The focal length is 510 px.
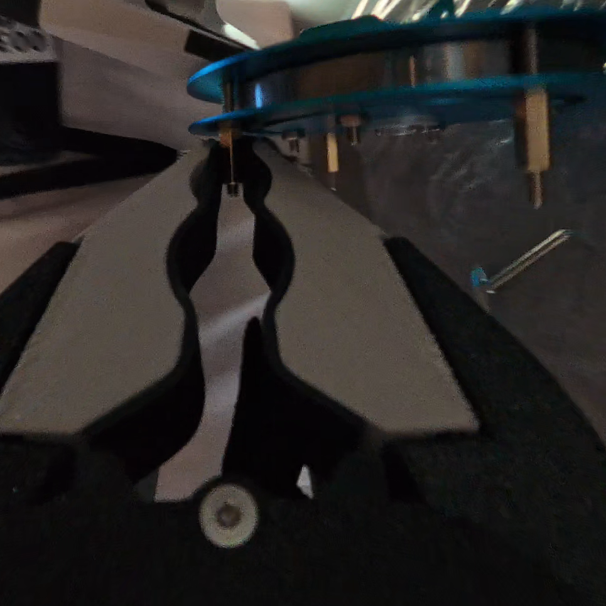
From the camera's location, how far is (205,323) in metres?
0.277

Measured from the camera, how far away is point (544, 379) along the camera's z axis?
79 mm

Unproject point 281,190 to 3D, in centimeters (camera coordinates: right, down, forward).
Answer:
(-0.5, -2.5, 10.6)

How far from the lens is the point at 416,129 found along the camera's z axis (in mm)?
146

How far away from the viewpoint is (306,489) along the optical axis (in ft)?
0.505

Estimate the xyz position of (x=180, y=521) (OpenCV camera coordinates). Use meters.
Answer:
(-0.013, 0.021, 0.056)

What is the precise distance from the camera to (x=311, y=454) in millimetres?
80

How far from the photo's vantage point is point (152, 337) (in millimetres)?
76

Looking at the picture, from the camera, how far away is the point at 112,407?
68mm

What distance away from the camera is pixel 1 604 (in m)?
0.049

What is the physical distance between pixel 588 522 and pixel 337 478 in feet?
0.088

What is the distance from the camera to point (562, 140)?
0.167 metres

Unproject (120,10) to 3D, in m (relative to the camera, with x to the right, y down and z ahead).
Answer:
(-0.049, -0.078, 0.117)
